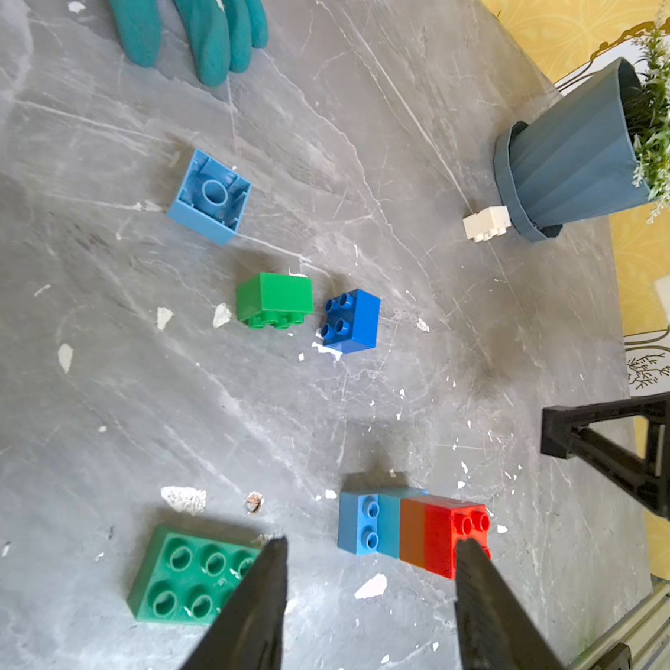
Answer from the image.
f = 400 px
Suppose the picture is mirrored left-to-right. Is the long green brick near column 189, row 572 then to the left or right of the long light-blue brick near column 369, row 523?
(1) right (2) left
(1)

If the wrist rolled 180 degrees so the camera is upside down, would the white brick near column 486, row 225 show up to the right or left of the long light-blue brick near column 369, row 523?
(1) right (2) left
(2)

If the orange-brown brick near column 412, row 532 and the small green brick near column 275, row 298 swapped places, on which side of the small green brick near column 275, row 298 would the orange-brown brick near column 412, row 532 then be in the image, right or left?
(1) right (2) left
(2)

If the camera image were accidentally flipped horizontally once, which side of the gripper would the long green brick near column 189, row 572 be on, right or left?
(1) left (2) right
(2)

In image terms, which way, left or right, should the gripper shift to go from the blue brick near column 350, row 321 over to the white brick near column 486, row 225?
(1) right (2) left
(1)

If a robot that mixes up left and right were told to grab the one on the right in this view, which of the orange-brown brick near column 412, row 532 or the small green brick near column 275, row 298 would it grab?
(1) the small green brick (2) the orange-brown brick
(1)

